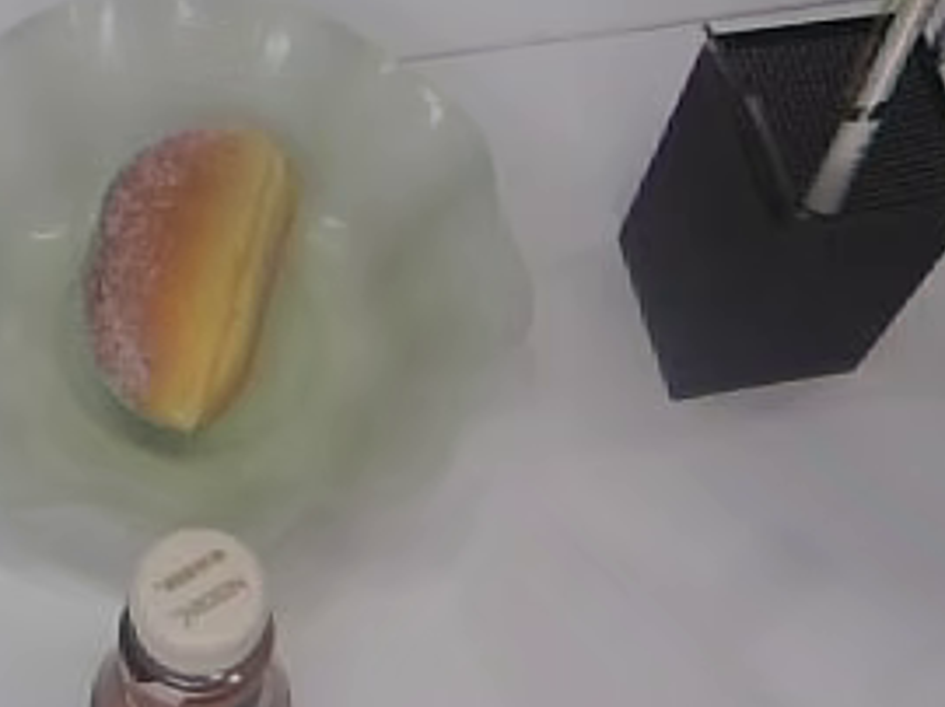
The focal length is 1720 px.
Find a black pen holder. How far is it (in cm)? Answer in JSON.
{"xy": [761, 292], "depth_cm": 54.7}
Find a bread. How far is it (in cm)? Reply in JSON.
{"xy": [194, 229], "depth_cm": 55.2}
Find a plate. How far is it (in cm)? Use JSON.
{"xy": [404, 292], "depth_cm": 60.0}
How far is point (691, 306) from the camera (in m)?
0.579
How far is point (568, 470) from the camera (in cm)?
59.7
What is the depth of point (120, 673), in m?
0.425
